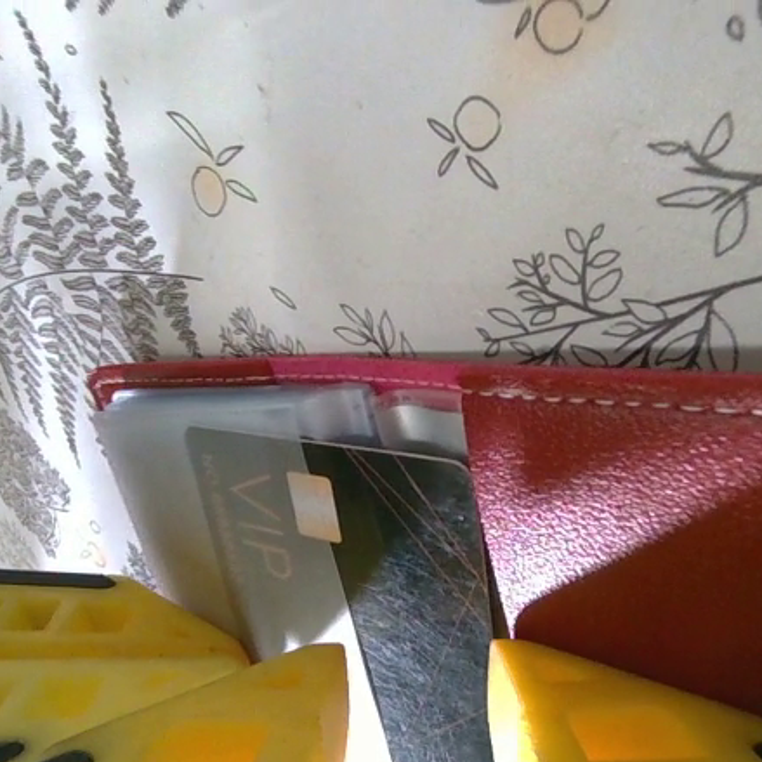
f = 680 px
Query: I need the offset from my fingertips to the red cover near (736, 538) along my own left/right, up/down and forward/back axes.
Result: 3.1 cm right, then 3.3 cm up, then 1.5 cm back
